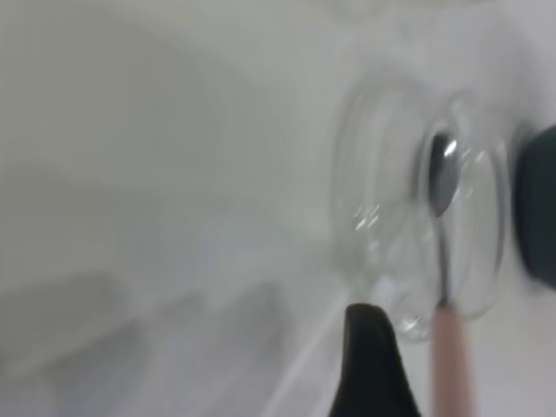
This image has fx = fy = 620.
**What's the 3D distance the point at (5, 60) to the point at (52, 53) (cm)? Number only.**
1.0

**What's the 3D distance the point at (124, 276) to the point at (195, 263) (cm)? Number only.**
2.0

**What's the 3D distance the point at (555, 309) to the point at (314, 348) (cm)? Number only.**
24.2

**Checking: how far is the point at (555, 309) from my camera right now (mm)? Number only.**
365

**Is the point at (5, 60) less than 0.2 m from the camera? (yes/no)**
yes

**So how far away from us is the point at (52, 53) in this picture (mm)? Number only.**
115

